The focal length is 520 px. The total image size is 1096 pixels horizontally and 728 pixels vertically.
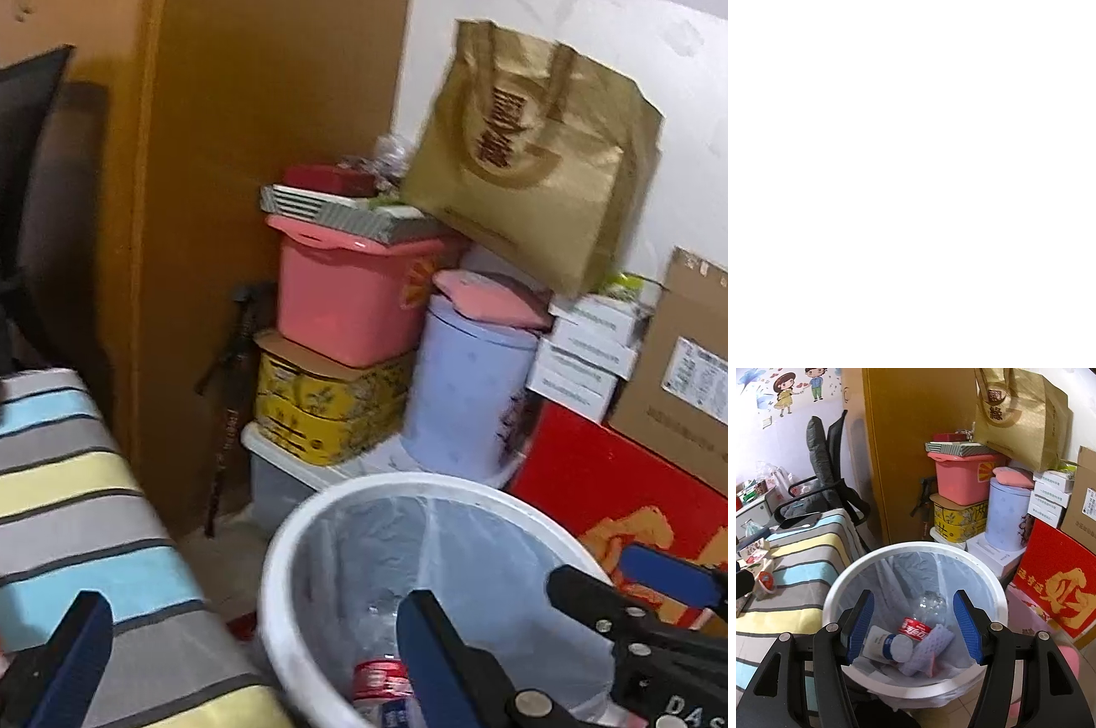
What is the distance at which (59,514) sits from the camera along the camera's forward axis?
261mm

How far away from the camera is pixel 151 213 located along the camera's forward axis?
2.002ft

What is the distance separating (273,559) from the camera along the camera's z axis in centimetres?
26.9

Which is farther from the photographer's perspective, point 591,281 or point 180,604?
point 591,281

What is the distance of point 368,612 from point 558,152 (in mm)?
552

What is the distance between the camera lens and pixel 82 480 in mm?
294

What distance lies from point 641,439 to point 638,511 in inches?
4.26

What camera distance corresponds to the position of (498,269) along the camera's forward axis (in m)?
0.90

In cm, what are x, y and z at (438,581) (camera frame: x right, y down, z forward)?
(6.6, 17.3, 39.3)

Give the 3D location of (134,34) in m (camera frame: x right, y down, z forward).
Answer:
(-0.242, -0.419, 0.493)

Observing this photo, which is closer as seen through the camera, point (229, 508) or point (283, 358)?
point (283, 358)

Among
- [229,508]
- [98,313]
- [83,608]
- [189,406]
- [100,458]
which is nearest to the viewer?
[83,608]

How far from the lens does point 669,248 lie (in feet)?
2.35

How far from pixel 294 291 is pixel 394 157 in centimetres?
32.1

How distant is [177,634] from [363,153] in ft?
2.86

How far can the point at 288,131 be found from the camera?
742 mm

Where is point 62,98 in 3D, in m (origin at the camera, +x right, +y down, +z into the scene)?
(-0.405, -0.421, 0.596)

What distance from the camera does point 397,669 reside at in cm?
32.7

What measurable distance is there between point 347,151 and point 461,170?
0.956 ft

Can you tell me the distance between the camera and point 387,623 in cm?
40.9

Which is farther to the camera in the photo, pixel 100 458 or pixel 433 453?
pixel 433 453

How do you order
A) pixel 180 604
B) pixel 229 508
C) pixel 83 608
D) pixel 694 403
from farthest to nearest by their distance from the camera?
pixel 229 508 > pixel 694 403 > pixel 180 604 > pixel 83 608

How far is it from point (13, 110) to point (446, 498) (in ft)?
2.10
